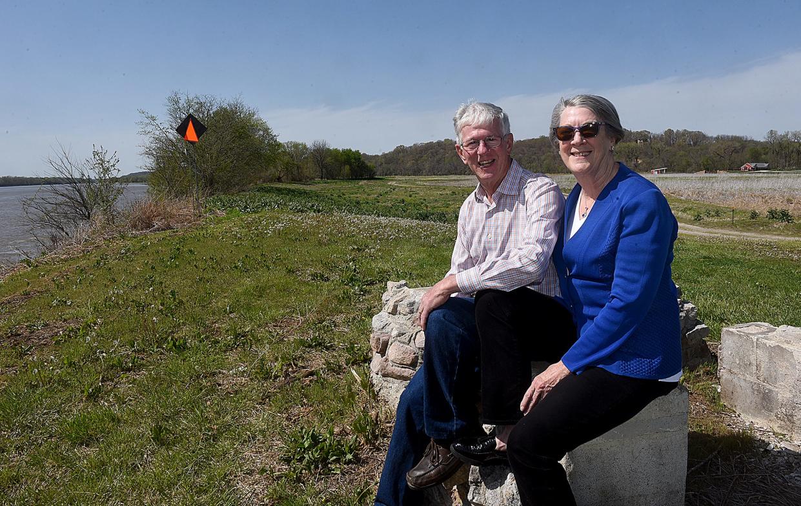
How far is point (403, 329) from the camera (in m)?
4.16
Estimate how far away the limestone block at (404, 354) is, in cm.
405.5
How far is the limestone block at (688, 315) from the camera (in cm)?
475.8
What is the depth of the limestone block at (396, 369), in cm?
414.8
